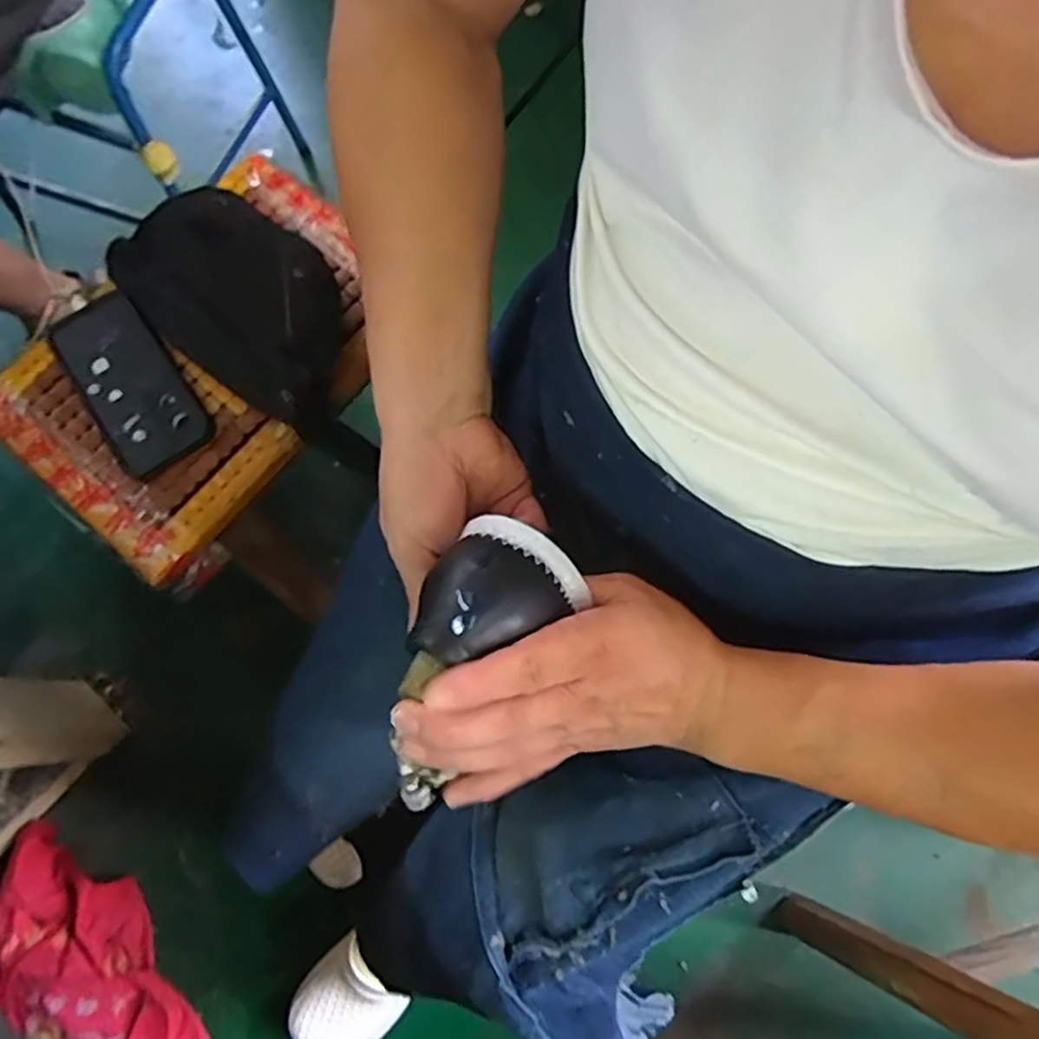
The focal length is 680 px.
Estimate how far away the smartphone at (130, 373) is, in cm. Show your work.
Edges: (80, 308), (180, 459)
Real size parallel to the image plane: about 15.5 cm
Size in the image = sqrt((180 - 80)^2 + (459 - 308)^2) = 181 px
Distance from the camera = focal length * real size / size in the image = 680 * 15.5 / 181 = 58.2 cm
